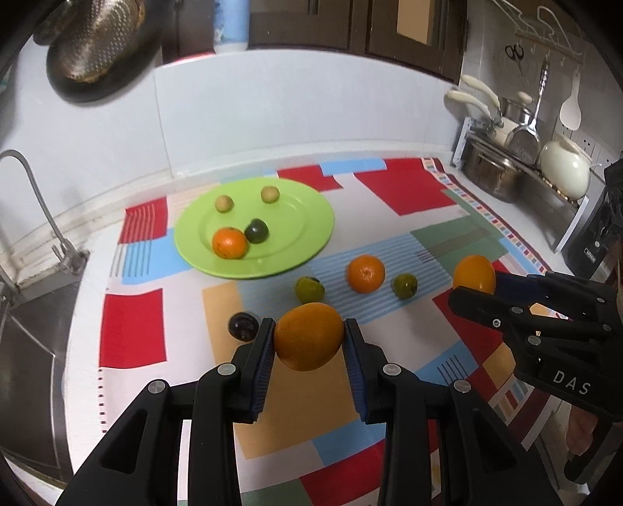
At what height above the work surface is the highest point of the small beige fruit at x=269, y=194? roughly 2.5 centimeters
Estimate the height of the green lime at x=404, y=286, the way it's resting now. roughly 2.5 centimeters
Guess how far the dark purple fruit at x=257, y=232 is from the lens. roughly 28.1 centimeters
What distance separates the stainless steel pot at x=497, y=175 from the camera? roughly 43.4 centimeters
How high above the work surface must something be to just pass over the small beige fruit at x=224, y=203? roughly 2.7 centimeters
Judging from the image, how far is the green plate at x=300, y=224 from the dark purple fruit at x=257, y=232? roughly 6.6 centimeters
